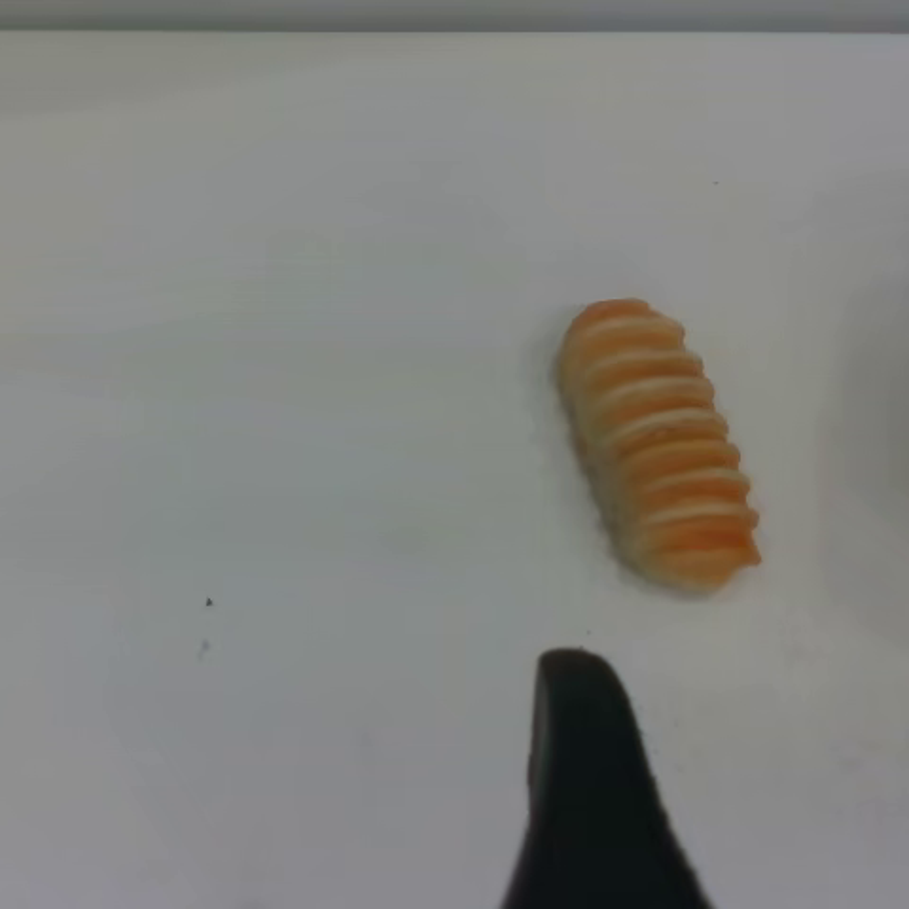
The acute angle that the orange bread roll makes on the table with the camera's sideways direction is 75°.
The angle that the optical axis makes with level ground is 60°.
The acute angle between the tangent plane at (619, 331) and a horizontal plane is 8°.
